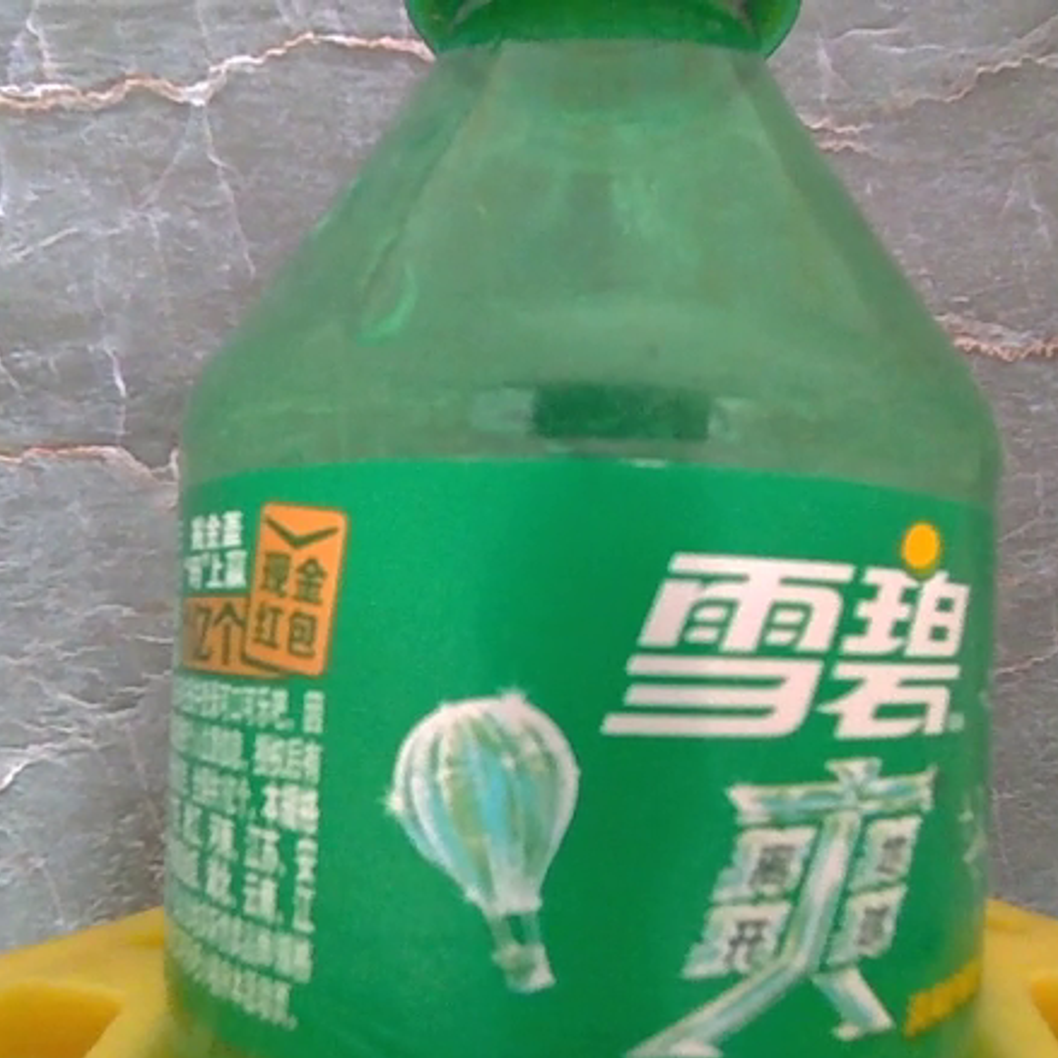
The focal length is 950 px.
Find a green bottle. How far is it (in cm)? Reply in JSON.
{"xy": [589, 726], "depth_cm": 5.3}
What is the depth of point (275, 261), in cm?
10.5
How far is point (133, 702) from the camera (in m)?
0.100
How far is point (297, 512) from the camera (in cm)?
5.8
